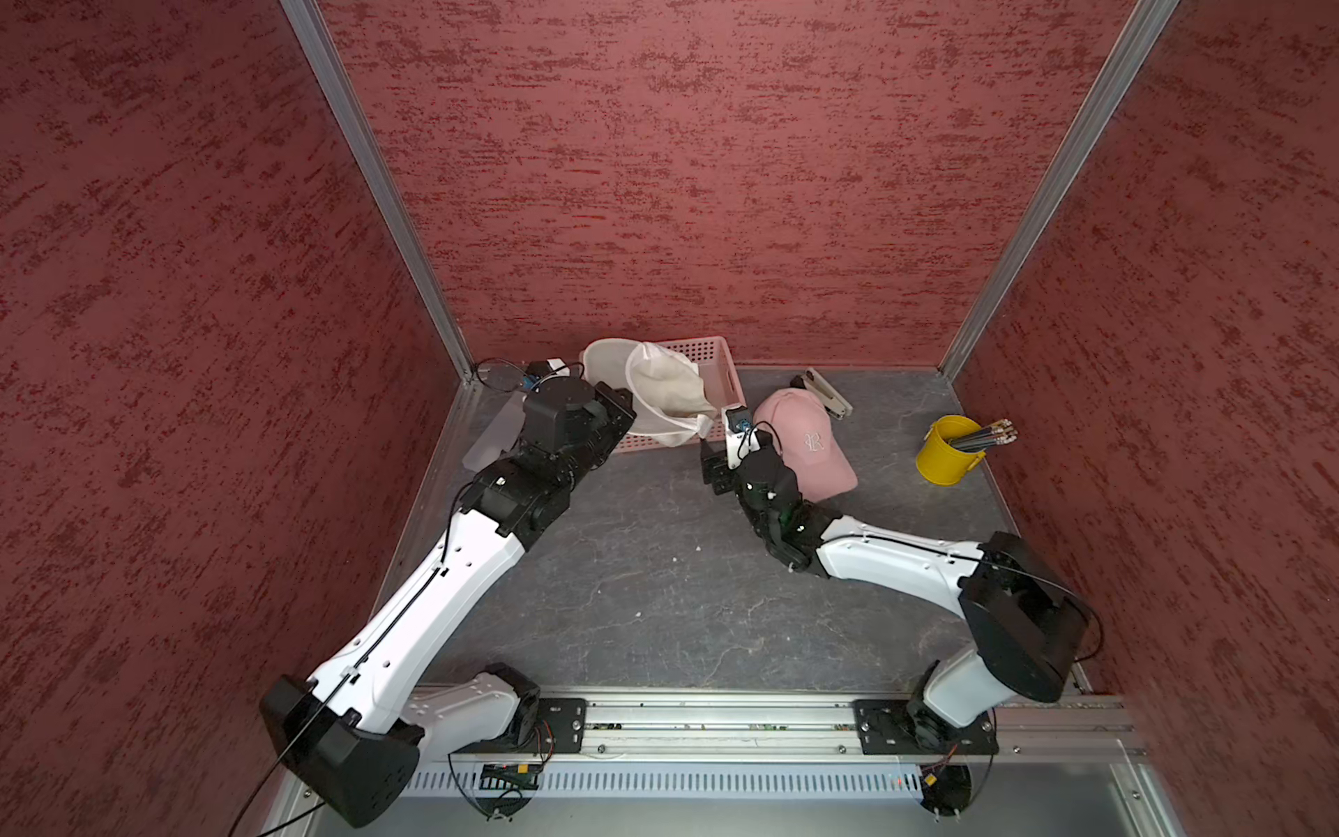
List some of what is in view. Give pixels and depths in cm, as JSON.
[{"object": "yellow pencil cup", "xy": [939, 462], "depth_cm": 97.1}]
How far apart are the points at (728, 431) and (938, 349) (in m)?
0.774
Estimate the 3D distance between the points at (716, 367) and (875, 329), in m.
0.382
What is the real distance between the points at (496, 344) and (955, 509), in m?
1.087
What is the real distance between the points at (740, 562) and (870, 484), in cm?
32.1
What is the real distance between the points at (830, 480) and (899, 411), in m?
0.276
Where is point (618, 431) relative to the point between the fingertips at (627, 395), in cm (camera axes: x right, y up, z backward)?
-0.1, -4.8, 9.2
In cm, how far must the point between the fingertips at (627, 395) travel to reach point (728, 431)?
15.4
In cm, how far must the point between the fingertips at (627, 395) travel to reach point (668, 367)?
15.9
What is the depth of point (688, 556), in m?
0.931
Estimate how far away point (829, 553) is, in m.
0.603
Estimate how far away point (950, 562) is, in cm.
49.9
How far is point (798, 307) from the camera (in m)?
1.134
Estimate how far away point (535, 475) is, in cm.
53.4
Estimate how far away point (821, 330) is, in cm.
119.2
